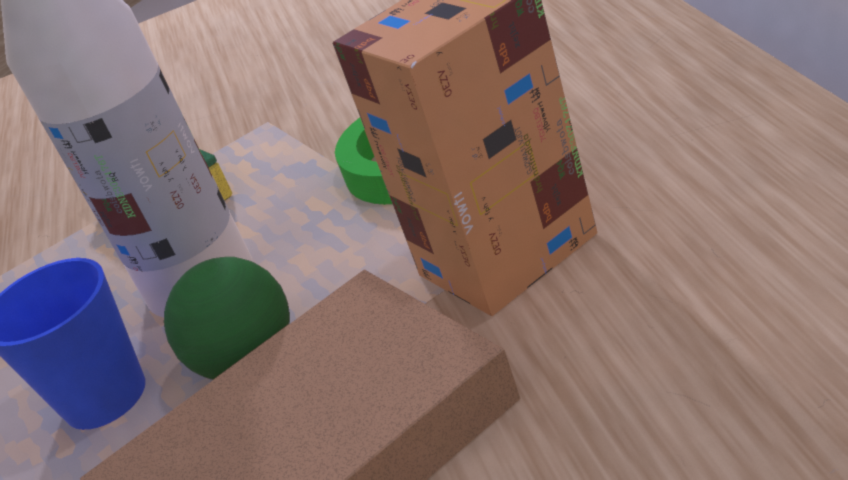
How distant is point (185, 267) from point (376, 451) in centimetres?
23.1

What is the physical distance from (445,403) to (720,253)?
0.610 feet

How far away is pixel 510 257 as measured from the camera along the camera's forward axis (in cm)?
58.0

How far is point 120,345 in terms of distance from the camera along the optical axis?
0.599 metres

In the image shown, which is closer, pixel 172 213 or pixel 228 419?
pixel 228 419

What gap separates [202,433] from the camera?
1.714 ft

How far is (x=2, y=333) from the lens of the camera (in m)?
0.597

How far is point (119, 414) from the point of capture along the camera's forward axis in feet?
2.002

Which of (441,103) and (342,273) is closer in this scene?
(441,103)

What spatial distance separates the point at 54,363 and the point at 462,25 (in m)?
0.286

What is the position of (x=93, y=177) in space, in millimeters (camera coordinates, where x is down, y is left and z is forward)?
(-37, 194, 614)

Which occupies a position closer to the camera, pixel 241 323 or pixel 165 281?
pixel 241 323

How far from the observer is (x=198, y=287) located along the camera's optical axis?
0.569 metres

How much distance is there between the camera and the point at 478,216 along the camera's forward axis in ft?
1.820

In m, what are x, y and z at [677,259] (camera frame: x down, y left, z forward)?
(0.011, -0.141, 0.581)

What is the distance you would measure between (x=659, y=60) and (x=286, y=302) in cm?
34.3

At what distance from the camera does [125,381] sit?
606mm
